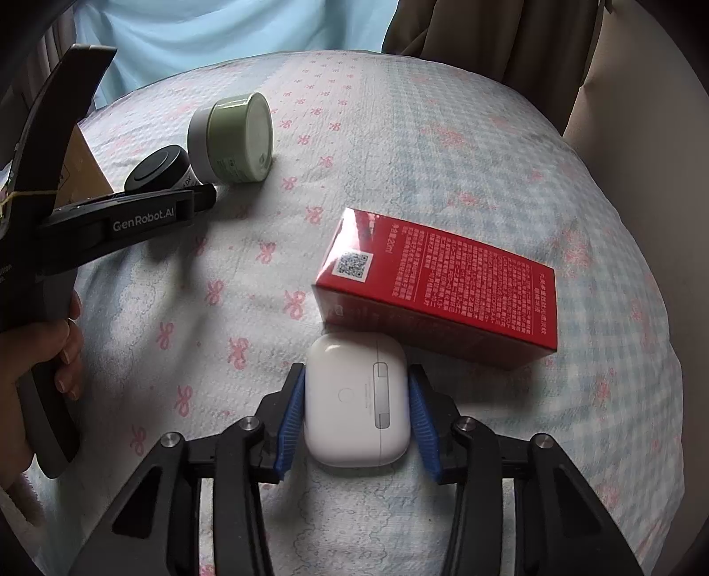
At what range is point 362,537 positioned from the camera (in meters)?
0.088

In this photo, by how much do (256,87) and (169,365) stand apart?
37.8 cm

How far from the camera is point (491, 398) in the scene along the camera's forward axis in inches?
4.62

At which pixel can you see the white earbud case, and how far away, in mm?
(355,401), 101 mm

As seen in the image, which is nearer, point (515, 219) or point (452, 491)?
point (452, 491)

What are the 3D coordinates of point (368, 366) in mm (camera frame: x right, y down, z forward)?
(5, 25, 107)

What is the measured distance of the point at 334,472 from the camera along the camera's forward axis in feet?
0.336

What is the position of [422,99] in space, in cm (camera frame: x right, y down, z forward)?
(8.4, -25.6, 26.3)

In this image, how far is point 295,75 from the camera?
29.9 cm

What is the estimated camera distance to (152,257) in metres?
0.147

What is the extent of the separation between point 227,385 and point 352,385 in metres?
0.063

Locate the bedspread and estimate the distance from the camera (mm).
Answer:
(399, 155), 199 mm

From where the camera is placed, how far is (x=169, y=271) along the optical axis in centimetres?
14.3

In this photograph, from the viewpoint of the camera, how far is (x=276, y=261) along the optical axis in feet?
0.491

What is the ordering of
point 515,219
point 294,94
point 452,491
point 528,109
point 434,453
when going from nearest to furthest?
point 434,453
point 452,491
point 515,219
point 294,94
point 528,109

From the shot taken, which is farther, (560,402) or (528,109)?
(528,109)

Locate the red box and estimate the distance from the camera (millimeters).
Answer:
[443, 288], 102 millimeters

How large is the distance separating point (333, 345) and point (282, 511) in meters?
0.081

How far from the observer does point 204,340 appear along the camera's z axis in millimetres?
127

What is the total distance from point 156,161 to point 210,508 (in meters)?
0.206
